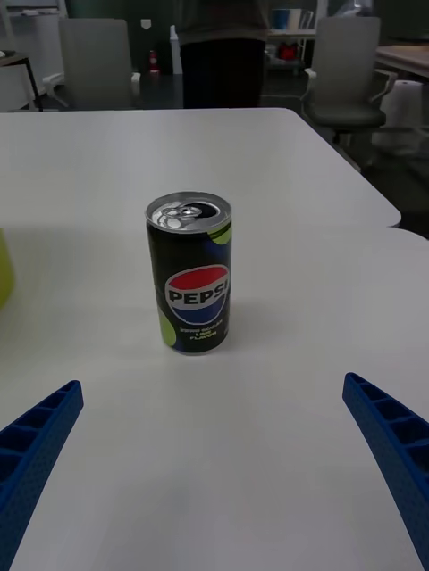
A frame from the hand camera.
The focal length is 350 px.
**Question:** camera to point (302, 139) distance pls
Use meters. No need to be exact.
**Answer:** 0.6 m.

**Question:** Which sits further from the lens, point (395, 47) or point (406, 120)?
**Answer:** Point (406, 120).

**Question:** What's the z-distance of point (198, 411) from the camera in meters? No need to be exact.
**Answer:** 0.2 m.

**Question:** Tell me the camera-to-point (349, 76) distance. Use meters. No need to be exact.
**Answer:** 2.3 m.

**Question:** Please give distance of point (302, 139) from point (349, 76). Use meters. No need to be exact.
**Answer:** 2.1 m.

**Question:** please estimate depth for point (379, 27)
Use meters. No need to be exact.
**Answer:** 2.2 m.

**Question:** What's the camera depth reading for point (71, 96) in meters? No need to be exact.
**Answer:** 2.1 m.

